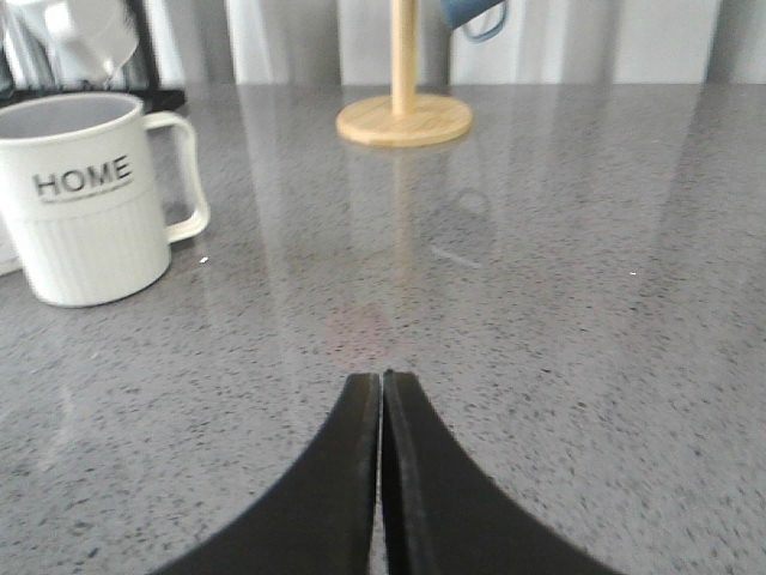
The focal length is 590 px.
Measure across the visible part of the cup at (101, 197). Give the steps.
True size ~ 12.8 cm
Opposite edges: (83, 93), (120, 297)
Size in pixels = sqrt((120 - 83)**2 + (297 - 93)**2) = 207 px
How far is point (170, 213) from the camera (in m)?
0.43
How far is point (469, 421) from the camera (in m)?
0.24
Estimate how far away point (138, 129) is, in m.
0.32
